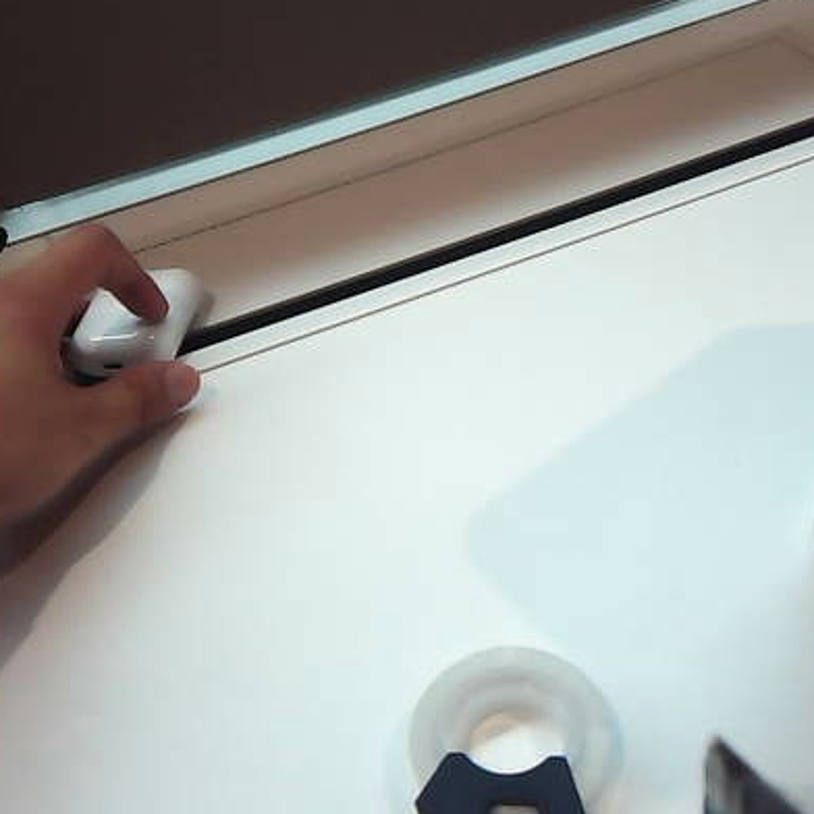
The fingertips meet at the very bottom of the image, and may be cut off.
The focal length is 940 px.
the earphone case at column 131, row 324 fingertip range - 29.2 cm.
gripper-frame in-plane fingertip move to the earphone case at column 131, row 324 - Left 10.4 cm, down 6.9 cm.
